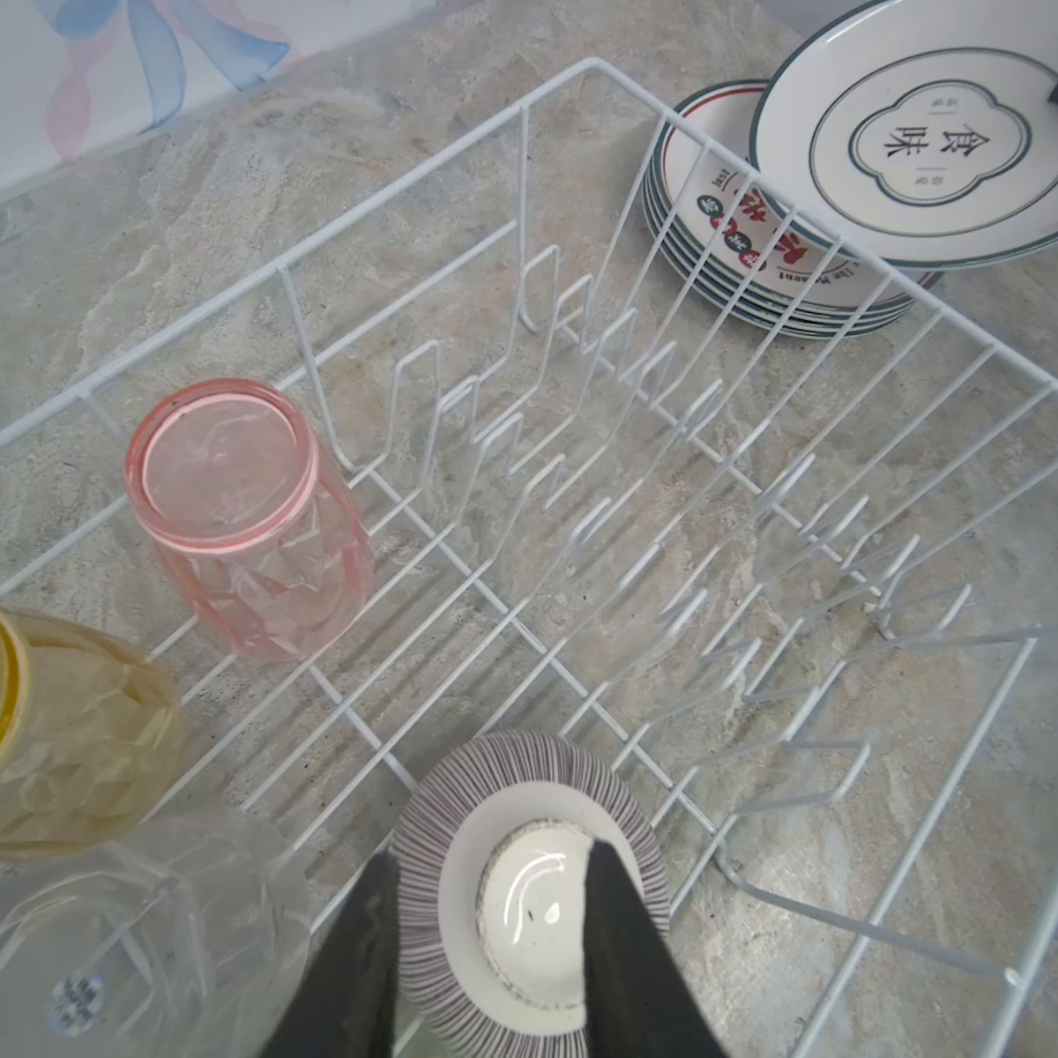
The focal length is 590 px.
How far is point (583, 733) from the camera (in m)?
0.289
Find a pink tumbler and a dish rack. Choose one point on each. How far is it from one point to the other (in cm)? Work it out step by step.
Pink tumbler: at (237, 490), depth ≈ 19.6 cm
Dish rack: at (830, 575), depth ≈ 33.2 cm
Gap across the image ≈ 27.8 cm
Depth gap = 33.2 − 19.6 = 13.6 cm
Total distance = √(gap across the image² + depth gap²) = √(27.8² + 13.6²) = 30.9 cm
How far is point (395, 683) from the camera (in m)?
0.288
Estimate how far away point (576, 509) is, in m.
0.334
